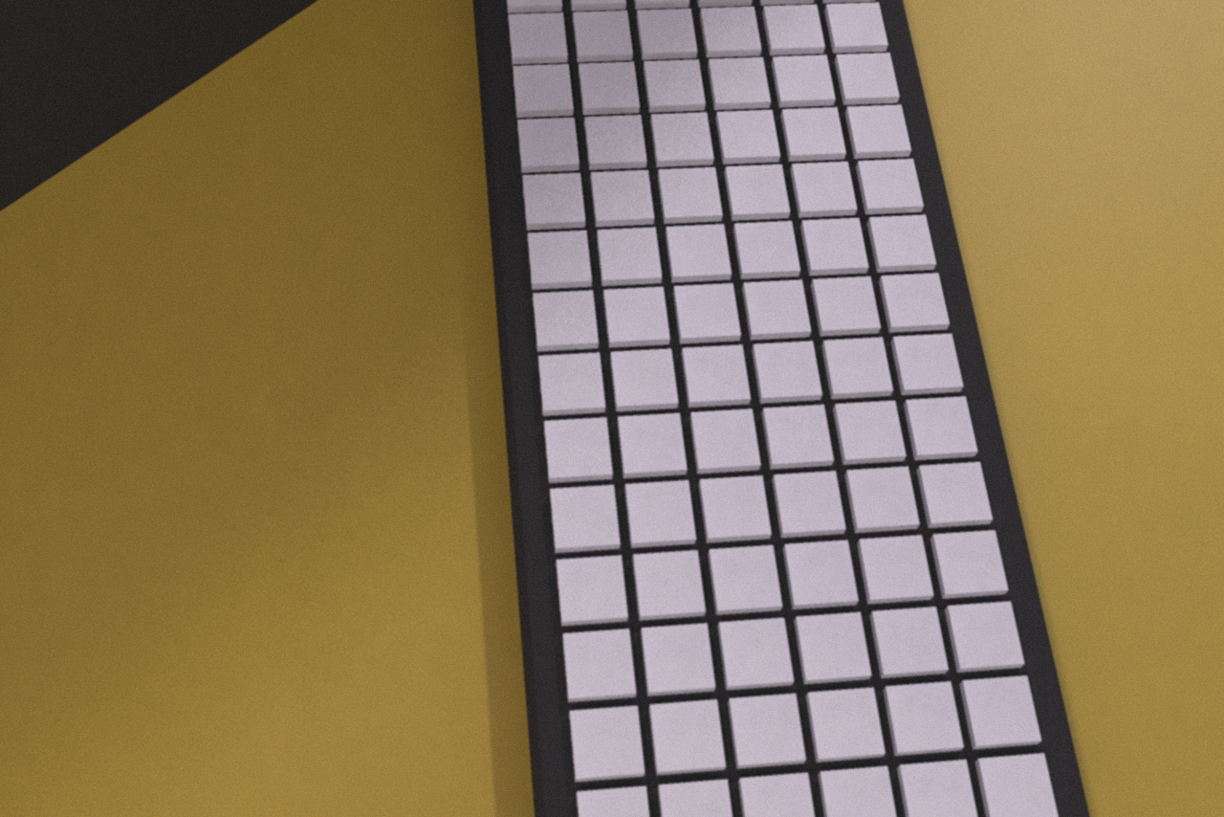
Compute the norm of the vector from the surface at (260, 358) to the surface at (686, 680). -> 14.6 centimeters
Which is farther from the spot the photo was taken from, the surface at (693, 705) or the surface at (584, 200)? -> the surface at (584, 200)
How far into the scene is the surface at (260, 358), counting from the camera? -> 43.1 centimeters
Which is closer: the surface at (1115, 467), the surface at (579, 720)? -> the surface at (579, 720)
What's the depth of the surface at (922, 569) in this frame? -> 39.7 centimeters
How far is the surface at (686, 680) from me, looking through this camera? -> 38.0 centimeters
